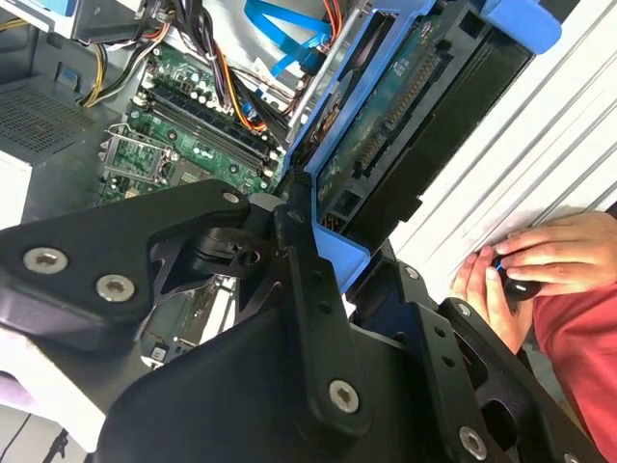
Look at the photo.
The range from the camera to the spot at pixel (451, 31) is 9.2 cm.
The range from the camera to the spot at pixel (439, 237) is 49.2 cm.
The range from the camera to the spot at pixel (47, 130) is 33.3 cm.
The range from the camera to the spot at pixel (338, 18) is 28.2 cm.
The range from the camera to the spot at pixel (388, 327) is 10.6 cm.
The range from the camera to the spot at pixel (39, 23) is 23.1 cm.
